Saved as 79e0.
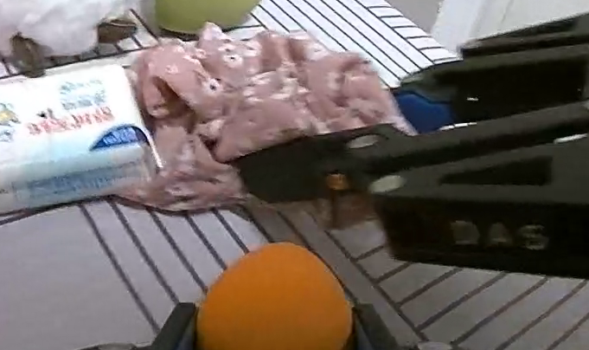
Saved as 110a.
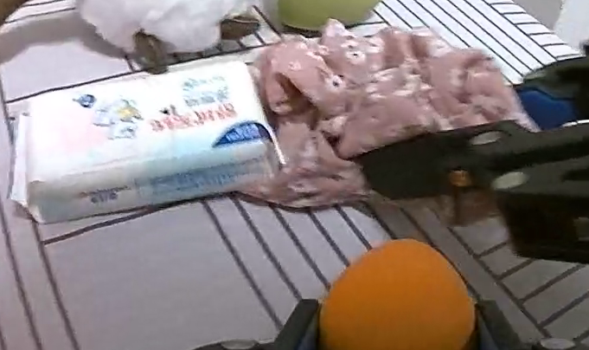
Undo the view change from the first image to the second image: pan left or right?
right
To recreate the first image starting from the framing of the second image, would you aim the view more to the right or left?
right
